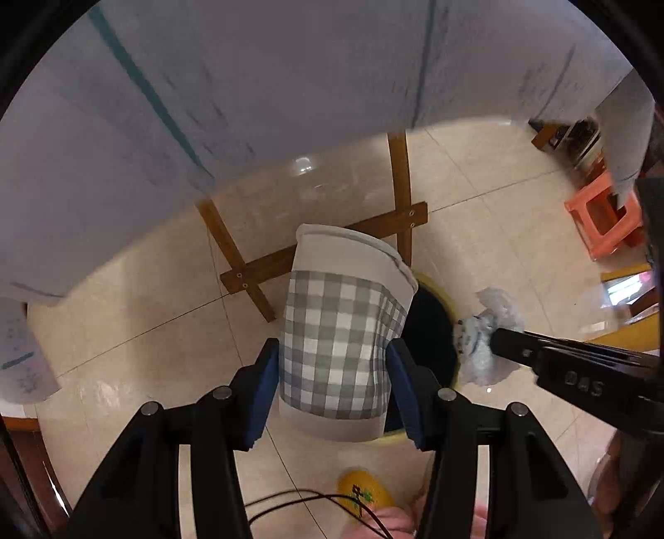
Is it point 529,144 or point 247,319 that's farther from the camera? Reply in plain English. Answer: That would be point 529,144.
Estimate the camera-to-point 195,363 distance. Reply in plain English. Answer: Its depth is about 54.2 cm.
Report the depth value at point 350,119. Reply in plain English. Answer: About 9.7 cm.
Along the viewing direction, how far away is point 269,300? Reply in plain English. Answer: Close to 57.4 cm.
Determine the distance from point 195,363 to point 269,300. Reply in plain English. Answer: roughly 25.2 cm
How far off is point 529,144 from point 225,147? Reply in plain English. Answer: Estimated: 119.4 cm.
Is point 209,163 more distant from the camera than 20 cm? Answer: Nope.
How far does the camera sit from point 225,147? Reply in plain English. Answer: Point 225,147 sits about 8.7 cm away.
